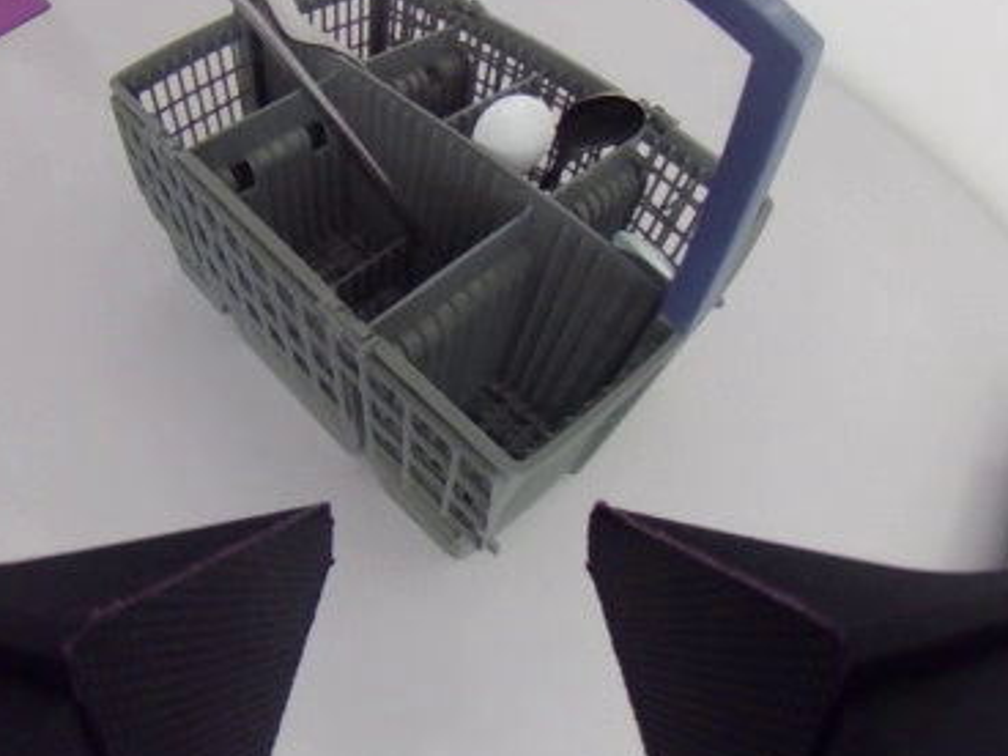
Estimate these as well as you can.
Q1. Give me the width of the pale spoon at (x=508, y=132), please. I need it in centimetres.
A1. ~2.3 cm.

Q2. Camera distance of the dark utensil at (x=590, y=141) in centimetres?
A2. ~22.9 cm.

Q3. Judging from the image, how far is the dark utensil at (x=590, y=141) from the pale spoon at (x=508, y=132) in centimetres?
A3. ~5.2 cm.

